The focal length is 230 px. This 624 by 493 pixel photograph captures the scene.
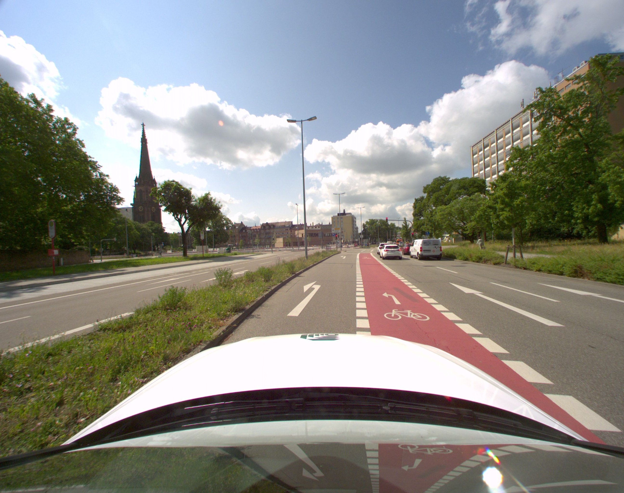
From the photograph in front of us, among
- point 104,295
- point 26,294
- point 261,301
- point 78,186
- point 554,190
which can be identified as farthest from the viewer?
point 78,186

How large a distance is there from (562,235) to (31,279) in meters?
51.0

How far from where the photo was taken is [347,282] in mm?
9501

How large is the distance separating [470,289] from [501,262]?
948 centimetres

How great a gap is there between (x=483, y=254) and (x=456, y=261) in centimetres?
248

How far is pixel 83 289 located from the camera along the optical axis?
454 inches

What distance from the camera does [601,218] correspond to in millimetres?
18607

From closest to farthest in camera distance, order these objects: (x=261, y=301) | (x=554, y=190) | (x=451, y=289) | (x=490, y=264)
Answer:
(x=261, y=301) → (x=451, y=289) → (x=490, y=264) → (x=554, y=190)

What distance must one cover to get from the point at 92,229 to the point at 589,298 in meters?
47.5

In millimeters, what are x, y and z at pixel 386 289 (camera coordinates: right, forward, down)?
(2352, 7842, 1484)

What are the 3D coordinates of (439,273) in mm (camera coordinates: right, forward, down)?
(6249, 11878, 1404)

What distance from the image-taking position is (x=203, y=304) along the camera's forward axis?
5.38 m

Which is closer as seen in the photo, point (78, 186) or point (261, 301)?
point (261, 301)

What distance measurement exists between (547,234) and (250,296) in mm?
40769

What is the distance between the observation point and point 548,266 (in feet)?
34.2

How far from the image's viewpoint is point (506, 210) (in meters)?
13.6

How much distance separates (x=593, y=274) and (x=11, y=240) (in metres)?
47.6

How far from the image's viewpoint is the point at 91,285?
12445 mm

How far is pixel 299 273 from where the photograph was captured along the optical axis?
12.5m

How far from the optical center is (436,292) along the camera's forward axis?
7.20 metres

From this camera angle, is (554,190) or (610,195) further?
(554,190)

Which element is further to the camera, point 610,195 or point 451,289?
point 610,195

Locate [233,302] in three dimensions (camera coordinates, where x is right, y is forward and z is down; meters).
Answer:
(-1.81, 5.09, 1.23)
